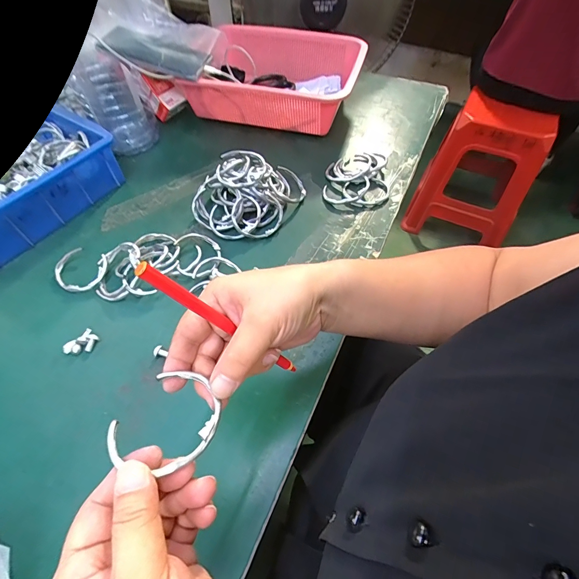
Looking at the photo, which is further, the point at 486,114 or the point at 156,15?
the point at 486,114

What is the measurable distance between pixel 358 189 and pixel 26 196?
42.7 centimetres

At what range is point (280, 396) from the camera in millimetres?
324

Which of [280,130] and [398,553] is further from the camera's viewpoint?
[280,130]

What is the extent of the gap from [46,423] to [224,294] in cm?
24.0

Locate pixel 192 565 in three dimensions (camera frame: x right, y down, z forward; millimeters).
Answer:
(-55, 156, 190)

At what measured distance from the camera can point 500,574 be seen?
124 mm

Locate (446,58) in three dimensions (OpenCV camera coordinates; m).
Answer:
(0.814, -1.195, 1.738)

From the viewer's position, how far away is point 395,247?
133.9 cm

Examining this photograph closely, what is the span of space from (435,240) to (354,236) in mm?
1133

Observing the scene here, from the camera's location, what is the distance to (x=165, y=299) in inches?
15.29

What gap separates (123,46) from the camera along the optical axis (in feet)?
1.638

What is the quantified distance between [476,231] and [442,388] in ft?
4.458

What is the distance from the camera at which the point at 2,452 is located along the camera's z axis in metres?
0.303

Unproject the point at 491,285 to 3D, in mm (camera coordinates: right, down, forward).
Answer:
(172, -4, 286)

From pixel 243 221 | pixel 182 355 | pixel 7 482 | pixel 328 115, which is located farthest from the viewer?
pixel 328 115

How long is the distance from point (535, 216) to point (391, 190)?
1.368 metres

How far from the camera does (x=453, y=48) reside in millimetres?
1609

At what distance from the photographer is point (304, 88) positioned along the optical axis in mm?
601

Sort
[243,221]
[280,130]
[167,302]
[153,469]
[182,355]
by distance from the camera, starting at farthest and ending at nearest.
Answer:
1. [280,130]
2. [243,221]
3. [167,302]
4. [182,355]
5. [153,469]

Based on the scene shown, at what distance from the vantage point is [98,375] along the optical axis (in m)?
0.341

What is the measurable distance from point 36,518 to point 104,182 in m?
0.396

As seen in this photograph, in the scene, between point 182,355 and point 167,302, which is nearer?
point 182,355
